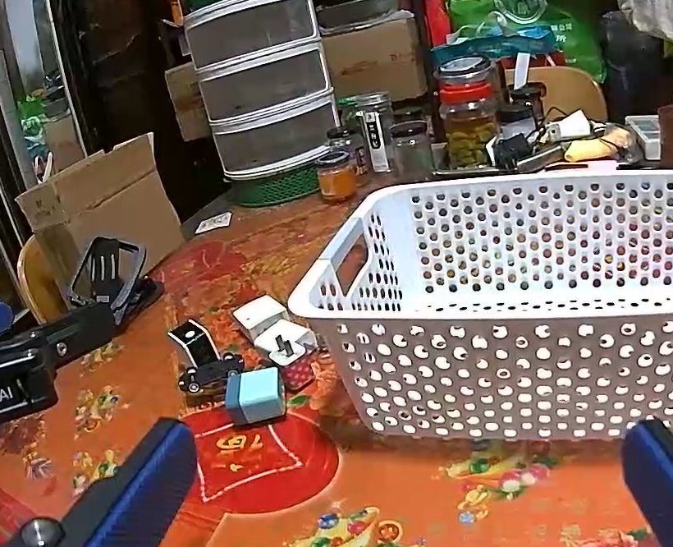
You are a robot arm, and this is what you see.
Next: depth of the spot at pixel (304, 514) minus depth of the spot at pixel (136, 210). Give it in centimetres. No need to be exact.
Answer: -45 centimeters
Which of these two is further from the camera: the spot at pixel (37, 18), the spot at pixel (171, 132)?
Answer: the spot at pixel (171, 132)
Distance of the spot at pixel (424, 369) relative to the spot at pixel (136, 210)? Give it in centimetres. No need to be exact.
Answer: 63 centimeters
